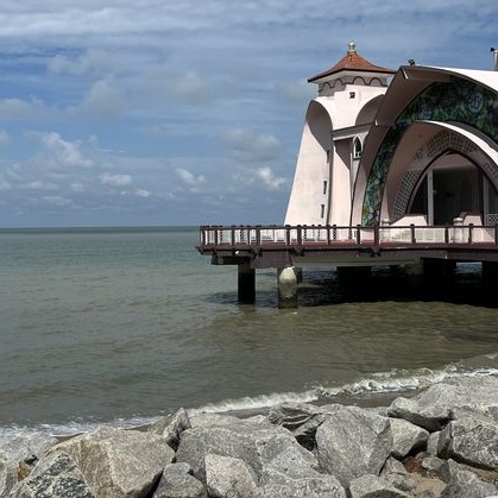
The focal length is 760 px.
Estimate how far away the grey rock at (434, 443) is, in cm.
746.5
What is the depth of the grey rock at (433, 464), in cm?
714.8
